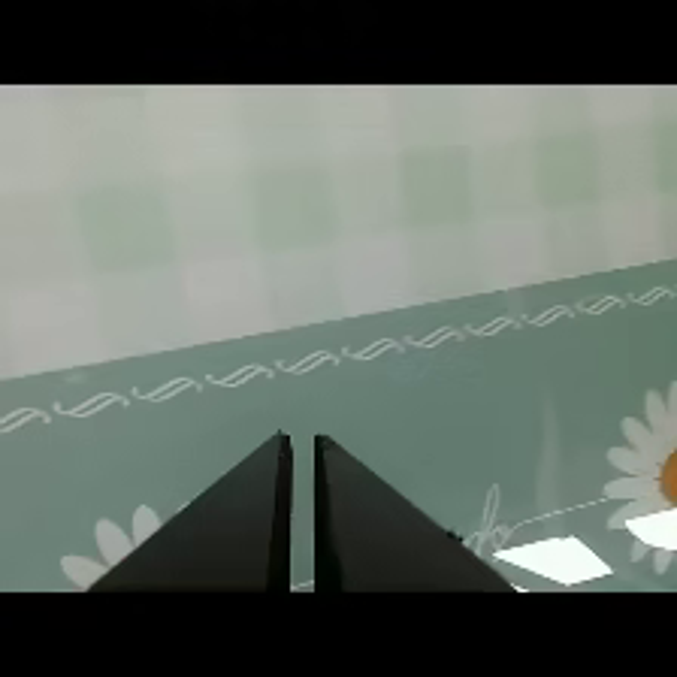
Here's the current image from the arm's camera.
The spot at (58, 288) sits 322 mm from the camera.
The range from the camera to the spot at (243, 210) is 344 mm.
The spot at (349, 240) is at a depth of 362 mm.
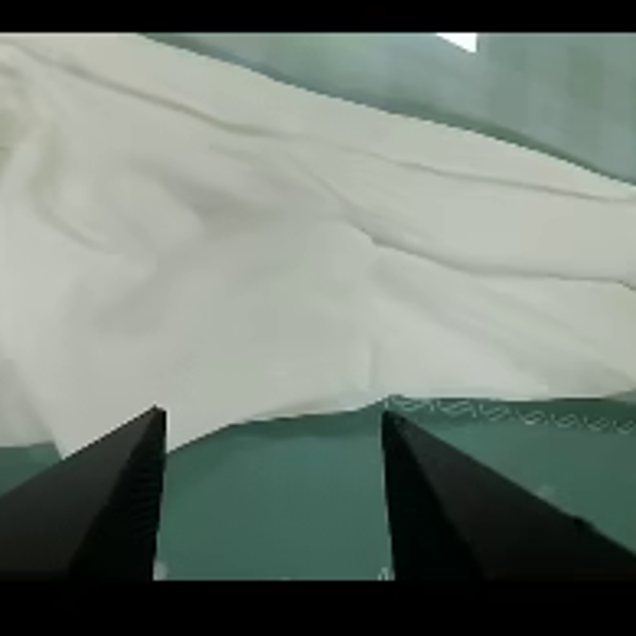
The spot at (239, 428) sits 367 mm from the camera.
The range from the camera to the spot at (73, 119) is 326 mm.
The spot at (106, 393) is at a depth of 328 mm.
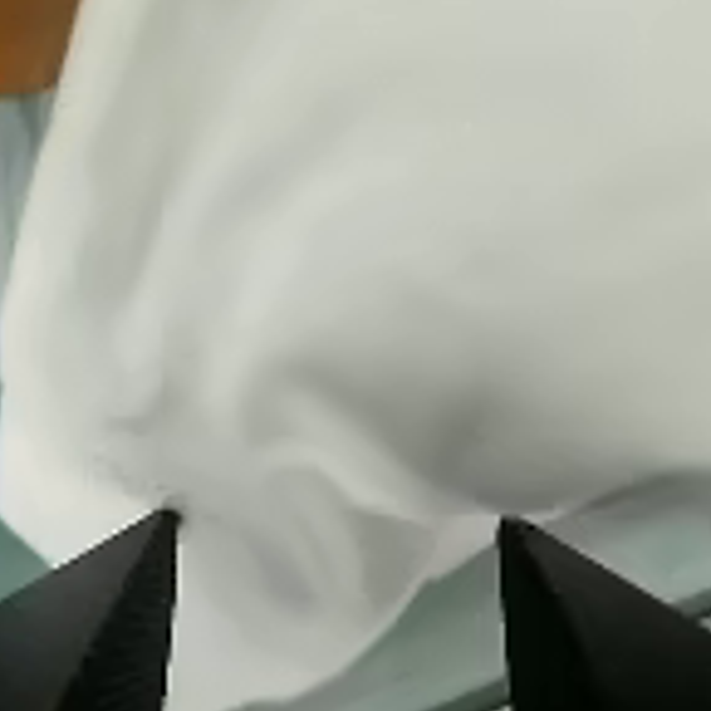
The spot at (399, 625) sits 270 mm from the camera.
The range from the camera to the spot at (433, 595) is 271 mm.
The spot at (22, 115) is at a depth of 169 mm.
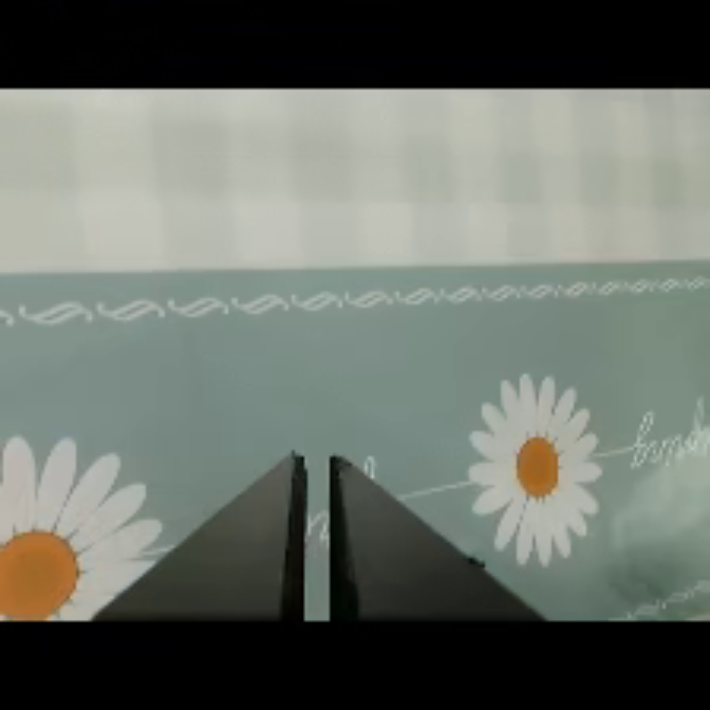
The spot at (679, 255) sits 589 mm from the camera.
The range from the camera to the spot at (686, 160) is 604 mm.
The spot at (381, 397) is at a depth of 437 mm.
